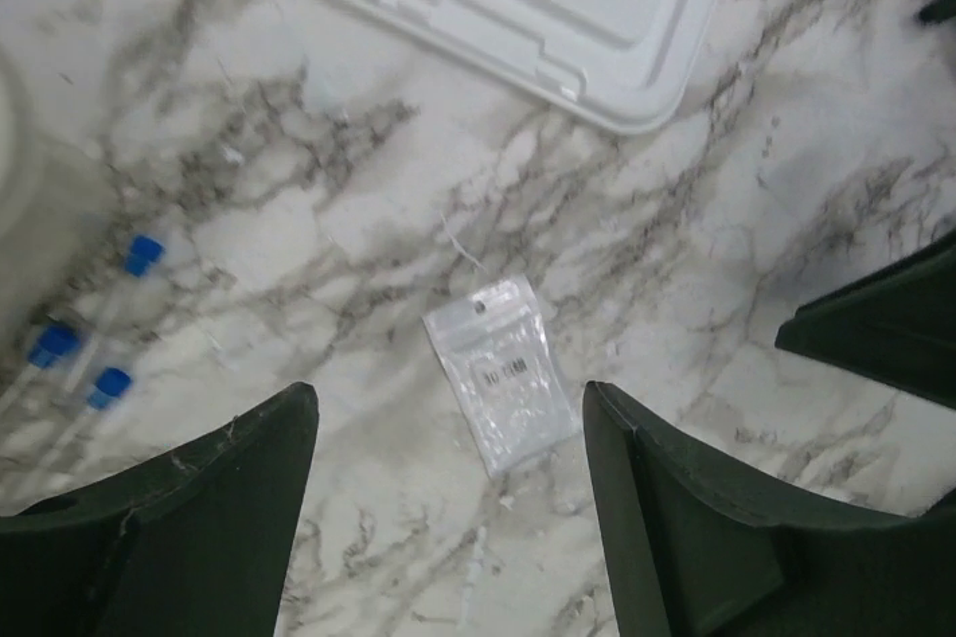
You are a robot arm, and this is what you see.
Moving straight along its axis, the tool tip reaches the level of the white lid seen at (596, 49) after 21.6 centimetres.
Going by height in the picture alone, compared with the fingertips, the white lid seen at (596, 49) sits higher.
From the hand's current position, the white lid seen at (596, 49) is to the right.
